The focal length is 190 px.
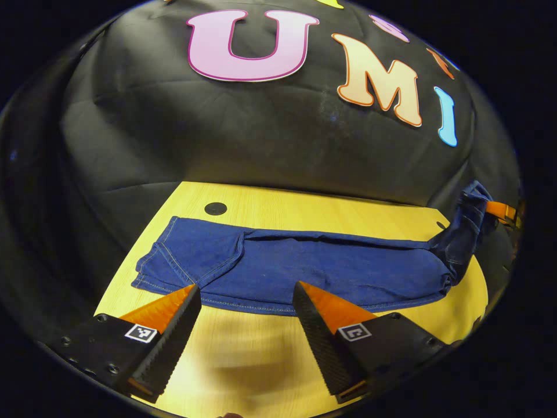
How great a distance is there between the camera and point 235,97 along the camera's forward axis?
35.7cm

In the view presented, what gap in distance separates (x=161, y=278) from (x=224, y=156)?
37.3 cm

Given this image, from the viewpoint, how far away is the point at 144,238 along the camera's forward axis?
0.30 metres

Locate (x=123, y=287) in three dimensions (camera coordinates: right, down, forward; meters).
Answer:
(-0.244, 0.147, 0.196)

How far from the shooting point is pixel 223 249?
312 millimetres

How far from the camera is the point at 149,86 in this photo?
290 millimetres

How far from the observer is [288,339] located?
195 millimetres

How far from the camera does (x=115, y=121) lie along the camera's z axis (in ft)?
1.06

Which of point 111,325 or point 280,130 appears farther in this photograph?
point 280,130

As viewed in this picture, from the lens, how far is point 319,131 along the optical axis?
42.7 centimetres

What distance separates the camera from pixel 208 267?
27.2 cm

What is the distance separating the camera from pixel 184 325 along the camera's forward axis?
8.6 cm

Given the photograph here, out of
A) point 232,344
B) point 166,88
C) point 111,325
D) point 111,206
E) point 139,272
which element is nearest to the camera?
point 111,325

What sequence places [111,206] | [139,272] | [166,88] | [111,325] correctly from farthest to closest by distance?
[111,206]
[166,88]
[139,272]
[111,325]

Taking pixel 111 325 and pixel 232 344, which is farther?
pixel 232 344

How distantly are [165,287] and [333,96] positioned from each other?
0.56m

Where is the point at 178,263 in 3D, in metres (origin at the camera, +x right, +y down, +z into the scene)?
(-0.164, 0.105, 0.266)

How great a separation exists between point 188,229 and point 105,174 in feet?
1.37

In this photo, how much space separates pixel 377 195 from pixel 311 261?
1.331ft

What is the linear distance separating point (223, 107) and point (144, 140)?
0.827 feet

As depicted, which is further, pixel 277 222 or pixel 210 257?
pixel 277 222

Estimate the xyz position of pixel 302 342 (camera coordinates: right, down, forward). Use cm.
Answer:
(4.4, 20.6, 19.2)

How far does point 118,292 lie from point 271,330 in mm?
250
